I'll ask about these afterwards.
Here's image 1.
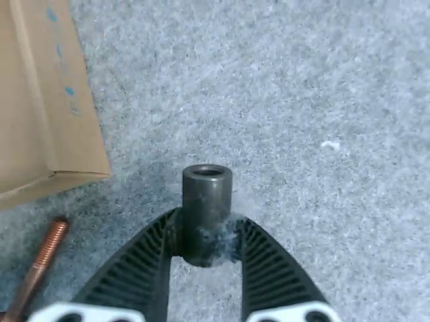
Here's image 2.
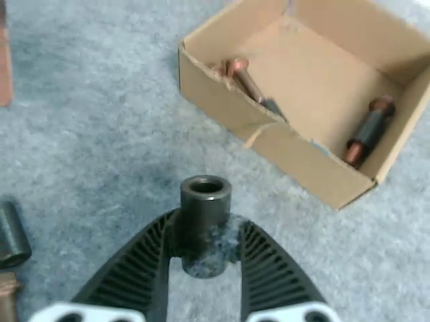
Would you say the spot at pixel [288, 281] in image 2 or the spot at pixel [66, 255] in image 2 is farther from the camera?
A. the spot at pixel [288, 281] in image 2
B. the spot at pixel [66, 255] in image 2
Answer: B
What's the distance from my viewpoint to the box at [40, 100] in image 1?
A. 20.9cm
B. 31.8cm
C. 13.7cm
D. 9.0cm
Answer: C
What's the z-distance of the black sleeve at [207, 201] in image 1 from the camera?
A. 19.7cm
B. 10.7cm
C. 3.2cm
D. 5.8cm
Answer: B
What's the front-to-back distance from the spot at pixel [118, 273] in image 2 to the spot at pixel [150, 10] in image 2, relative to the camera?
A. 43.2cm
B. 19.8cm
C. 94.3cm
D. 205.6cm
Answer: B
